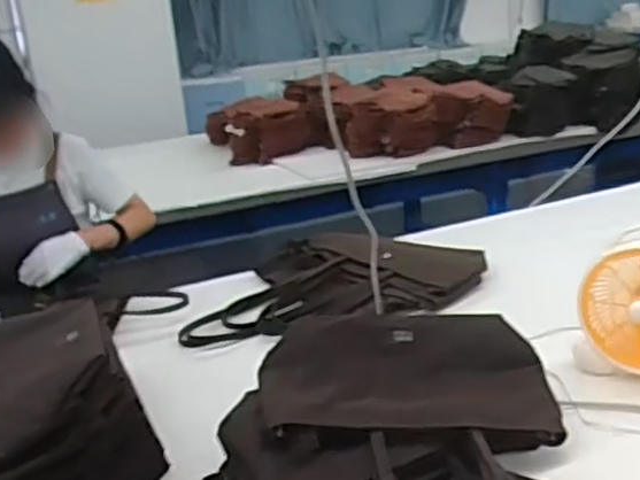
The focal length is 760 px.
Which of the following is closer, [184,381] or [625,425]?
[625,425]

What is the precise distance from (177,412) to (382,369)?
400 millimetres

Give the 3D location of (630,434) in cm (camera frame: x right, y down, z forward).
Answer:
(46.4, 29.2, 112.0)

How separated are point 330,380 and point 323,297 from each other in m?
0.728

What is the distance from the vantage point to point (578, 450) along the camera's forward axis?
43.27 inches

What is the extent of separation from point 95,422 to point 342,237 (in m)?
1.156

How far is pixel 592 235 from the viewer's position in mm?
2194

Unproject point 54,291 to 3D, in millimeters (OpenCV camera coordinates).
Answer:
(-779, 151, 2291)

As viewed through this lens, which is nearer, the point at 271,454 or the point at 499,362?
the point at 271,454

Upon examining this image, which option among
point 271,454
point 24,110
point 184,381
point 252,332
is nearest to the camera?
point 271,454

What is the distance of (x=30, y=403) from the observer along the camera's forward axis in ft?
4.079

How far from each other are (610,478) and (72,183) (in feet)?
5.387

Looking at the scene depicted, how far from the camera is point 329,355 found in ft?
3.759

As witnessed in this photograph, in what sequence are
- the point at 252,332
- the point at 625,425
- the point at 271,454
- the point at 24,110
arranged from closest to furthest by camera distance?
the point at 271,454 < the point at 625,425 < the point at 252,332 < the point at 24,110

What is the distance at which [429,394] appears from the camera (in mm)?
1112

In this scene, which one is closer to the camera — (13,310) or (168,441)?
(168,441)

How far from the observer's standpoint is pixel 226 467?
1.064 metres

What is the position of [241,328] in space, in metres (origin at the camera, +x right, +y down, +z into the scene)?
(-0.176, 0.202, 1.739)

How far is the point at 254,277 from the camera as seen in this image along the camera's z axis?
2.087 m

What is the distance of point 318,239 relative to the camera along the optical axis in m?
2.084

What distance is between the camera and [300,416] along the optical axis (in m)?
1.032

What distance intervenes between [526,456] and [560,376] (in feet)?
0.880

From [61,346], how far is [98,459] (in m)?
0.304
